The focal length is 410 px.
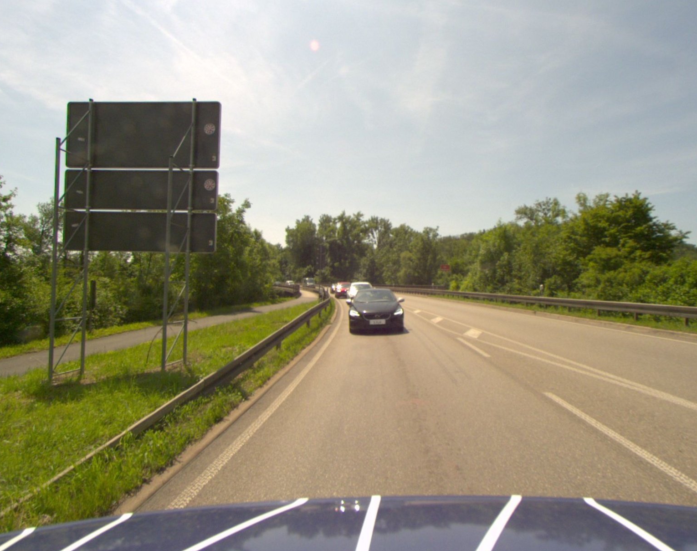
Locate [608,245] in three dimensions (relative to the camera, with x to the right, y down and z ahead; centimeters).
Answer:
(1380, -156, 2095)

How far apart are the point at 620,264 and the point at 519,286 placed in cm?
747

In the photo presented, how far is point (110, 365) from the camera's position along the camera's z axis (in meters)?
9.85

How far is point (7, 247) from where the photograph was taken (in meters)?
14.0

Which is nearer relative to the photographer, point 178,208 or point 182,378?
point 182,378

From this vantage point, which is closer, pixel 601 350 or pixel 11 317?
pixel 601 350

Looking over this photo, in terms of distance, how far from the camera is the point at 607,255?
1883 cm

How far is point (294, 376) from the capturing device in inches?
308

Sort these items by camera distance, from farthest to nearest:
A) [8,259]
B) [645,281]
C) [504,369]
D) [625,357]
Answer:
[645,281] → [8,259] → [625,357] → [504,369]

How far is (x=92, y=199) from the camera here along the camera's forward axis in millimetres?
8229

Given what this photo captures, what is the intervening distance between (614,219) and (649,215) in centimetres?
270

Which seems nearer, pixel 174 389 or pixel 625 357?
pixel 174 389

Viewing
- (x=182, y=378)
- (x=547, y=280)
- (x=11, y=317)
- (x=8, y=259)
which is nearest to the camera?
(x=182, y=378)

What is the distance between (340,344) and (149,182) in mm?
6197

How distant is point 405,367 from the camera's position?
8.19 m

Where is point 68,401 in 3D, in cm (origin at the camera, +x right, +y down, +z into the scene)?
(-399, 182, 622)

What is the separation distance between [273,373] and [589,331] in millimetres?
10294

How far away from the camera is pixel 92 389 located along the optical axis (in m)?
7.27

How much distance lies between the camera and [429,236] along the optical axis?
67.9 metres

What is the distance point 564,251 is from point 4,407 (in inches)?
1089

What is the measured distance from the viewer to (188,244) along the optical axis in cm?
795

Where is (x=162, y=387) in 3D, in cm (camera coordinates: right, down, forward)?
(-272, 168, 635)

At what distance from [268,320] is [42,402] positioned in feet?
36.1
